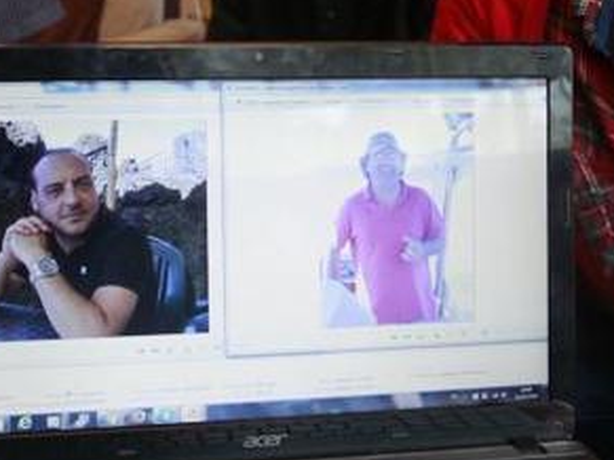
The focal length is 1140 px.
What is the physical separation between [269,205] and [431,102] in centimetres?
12

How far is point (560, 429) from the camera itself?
725 mm

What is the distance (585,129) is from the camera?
94cm

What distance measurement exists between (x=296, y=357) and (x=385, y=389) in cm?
6

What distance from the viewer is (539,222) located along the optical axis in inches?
28.1

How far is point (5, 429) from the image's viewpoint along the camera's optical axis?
0.68m

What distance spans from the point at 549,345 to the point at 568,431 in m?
0.05

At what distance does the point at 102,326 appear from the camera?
685 mm

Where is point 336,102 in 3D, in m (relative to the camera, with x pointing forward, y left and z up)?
(0.69, -0.02, 0.08)

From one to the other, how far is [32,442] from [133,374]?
70 mm

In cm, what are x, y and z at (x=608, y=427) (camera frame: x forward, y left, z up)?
(104, -27, -17)

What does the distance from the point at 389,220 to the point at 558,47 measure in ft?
0.48

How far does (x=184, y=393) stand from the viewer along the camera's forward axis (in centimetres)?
69

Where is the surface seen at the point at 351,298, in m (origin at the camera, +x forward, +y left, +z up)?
(0.71, -0.03, -0.04)

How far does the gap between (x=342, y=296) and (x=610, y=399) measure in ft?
1.44

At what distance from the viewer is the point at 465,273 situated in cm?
71

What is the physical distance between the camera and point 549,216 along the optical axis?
2.34 feet

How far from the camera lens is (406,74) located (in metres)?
0.69
